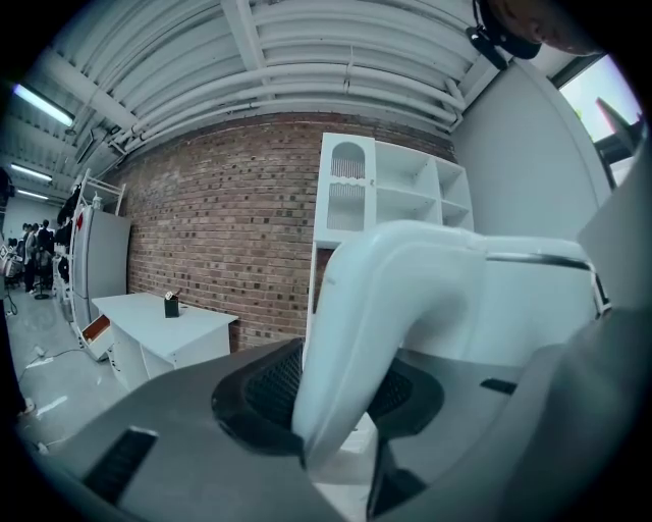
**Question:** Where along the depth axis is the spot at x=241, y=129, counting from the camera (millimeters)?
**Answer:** Roughly 1118 mm from the viewpoint.

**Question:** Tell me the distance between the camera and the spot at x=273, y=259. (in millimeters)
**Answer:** Looks like 1067 mm.

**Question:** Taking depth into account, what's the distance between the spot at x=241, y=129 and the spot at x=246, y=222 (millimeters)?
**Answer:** Approximately 1009 mm.

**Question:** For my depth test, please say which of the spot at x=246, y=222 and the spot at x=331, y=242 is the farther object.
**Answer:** I'd go with the spot at x=246, y=222.

